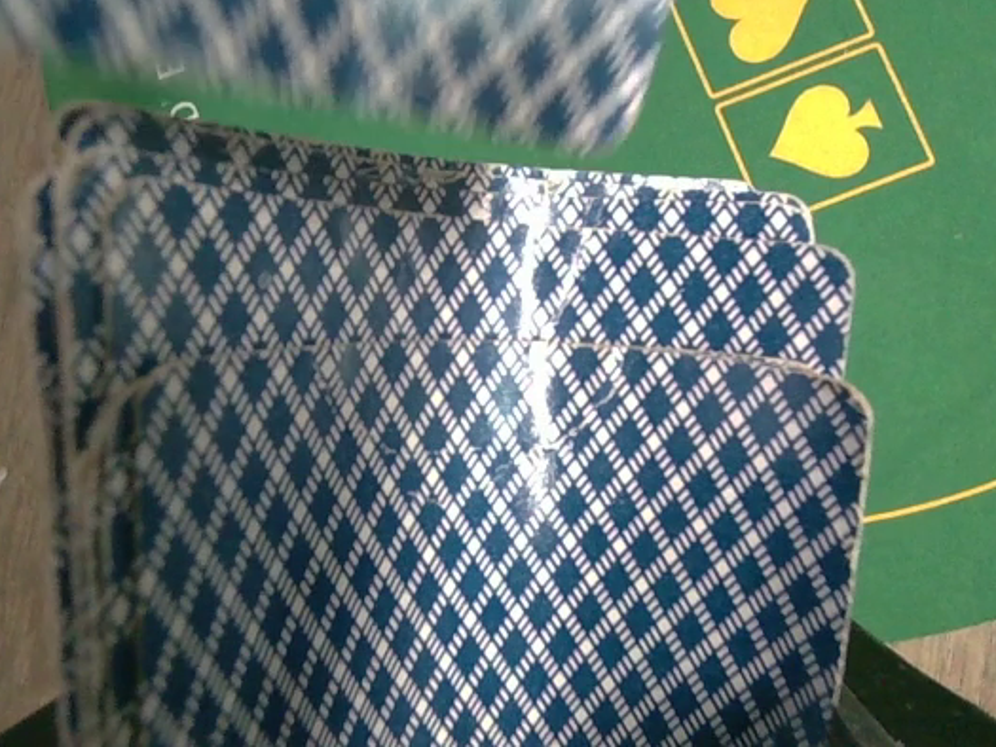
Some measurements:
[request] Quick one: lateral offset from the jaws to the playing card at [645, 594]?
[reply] 0.5 in right.
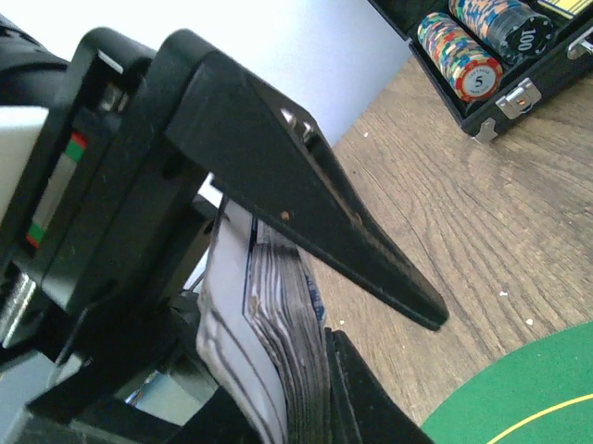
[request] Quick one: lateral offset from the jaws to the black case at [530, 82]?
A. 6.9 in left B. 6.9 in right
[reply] B.
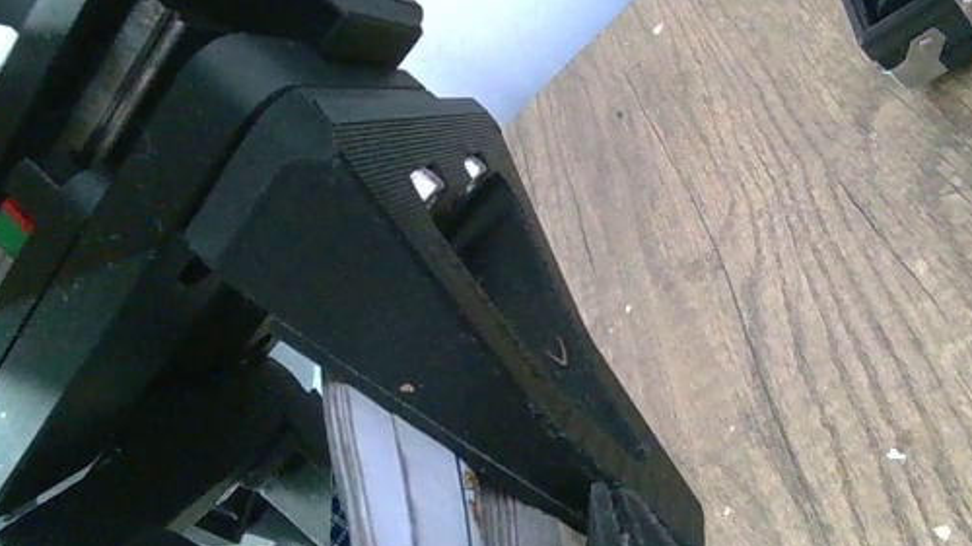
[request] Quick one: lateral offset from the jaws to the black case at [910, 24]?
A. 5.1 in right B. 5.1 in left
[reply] A.
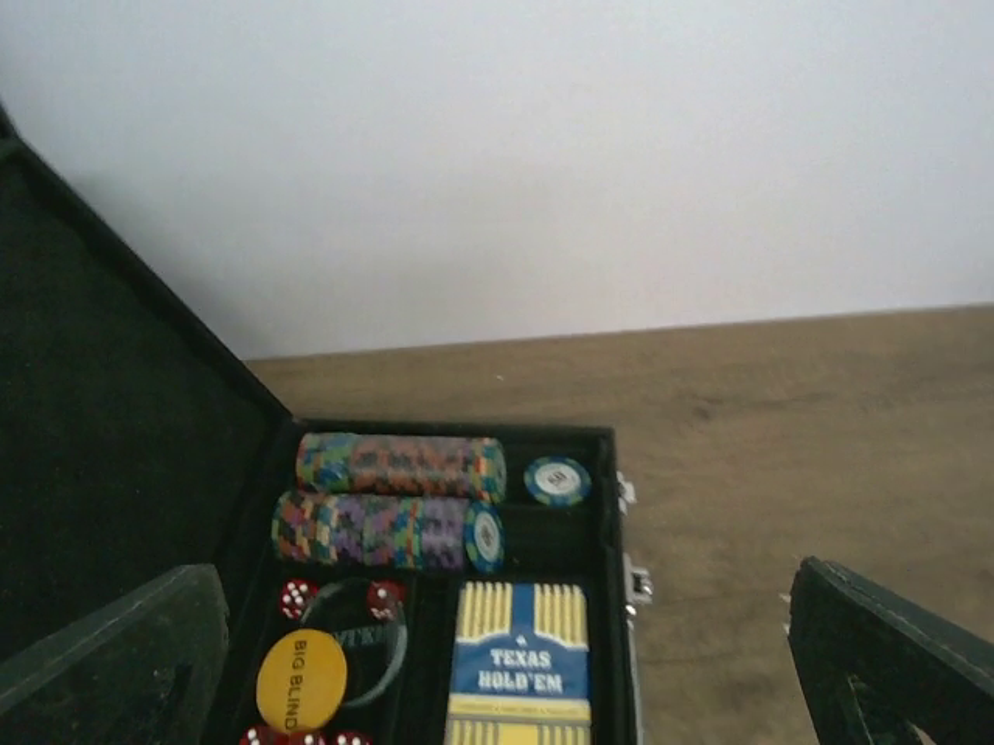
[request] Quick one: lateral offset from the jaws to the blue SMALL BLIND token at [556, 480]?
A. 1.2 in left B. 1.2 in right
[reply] B.
